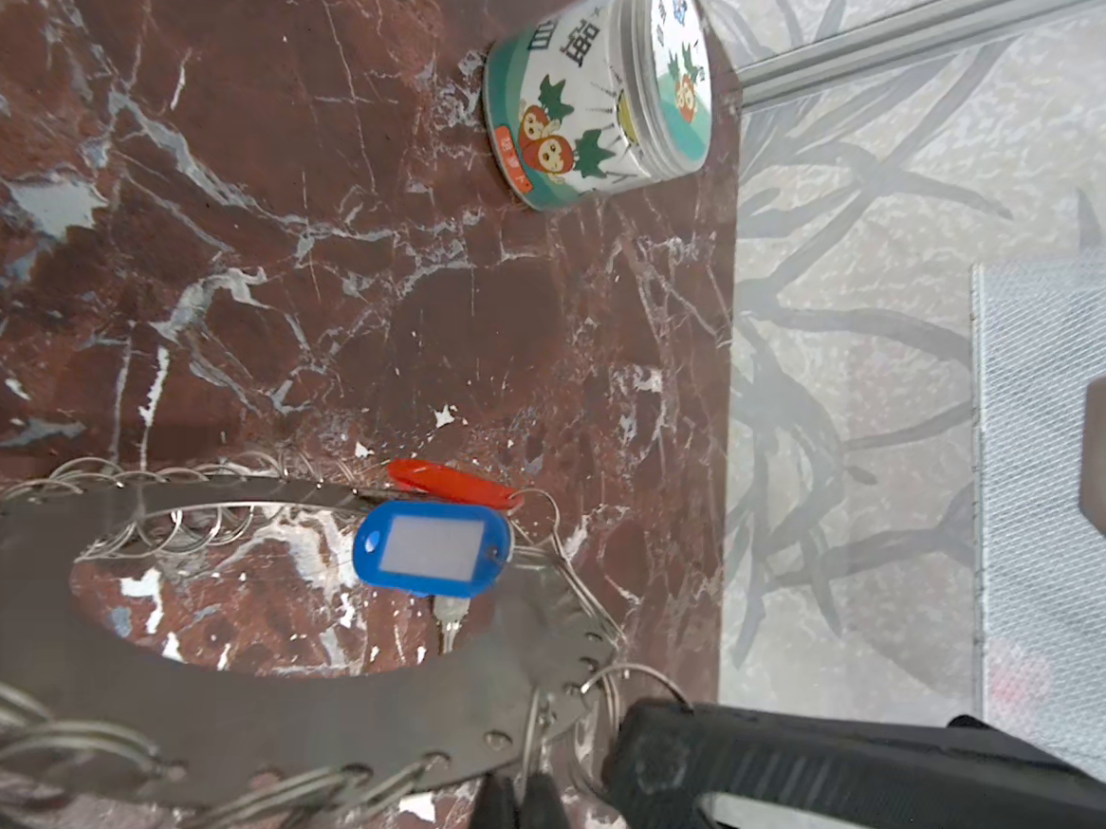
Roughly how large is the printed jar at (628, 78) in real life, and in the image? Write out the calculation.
Actual size ≈ 11.2 cm
Opposite edges: (485, 116), (707, 58)
Apparent size = √((707 − 485)² + (116 − 58)²) = 229 px
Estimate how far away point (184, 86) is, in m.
0.196
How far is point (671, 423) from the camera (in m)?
0.506
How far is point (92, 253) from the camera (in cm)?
17.6
